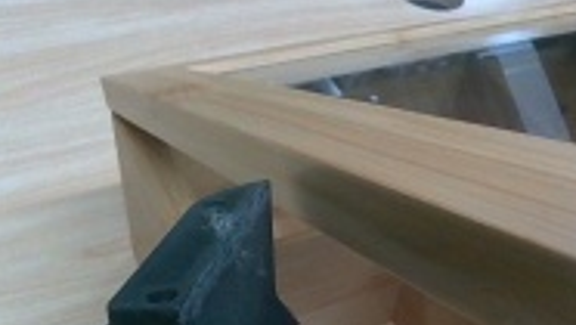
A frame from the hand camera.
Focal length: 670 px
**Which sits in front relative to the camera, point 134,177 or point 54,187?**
point 134,177

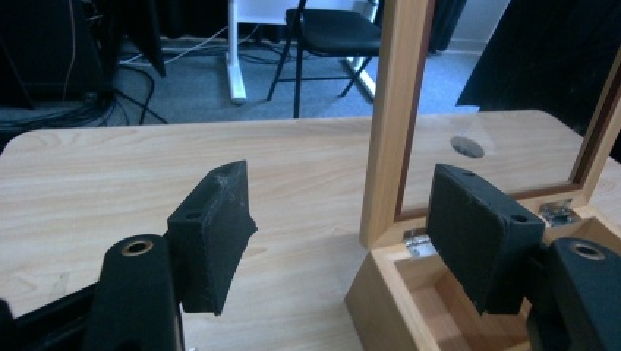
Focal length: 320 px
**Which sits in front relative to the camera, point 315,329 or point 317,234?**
point 315,329

